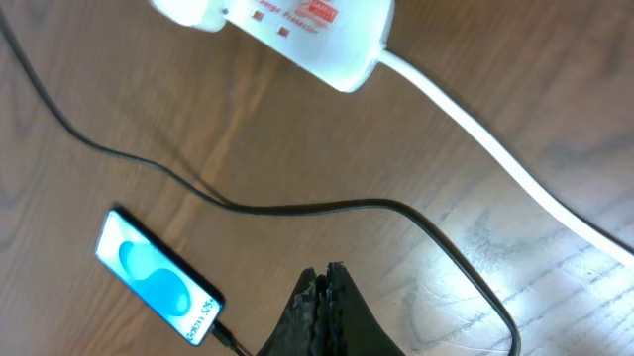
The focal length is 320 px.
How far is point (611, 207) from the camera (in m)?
0.184
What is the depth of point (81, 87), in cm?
31.3
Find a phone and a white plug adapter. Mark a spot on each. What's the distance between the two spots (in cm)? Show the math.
Phone: pixel (183, 298), depth: about 31.5 cm
White plug adapter: pixel (327, 34), depth: about 19.7 cm
Offset across the image: about 24.8 cm
Depth offset = 31.5 - 19.7 = 11.8 cm
Distance = sqrt(offset across the image^2 + depth offset^2) = sqrt(24.8^2 + 11.8^2) = 27.5 cm
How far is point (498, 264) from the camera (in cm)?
21.3
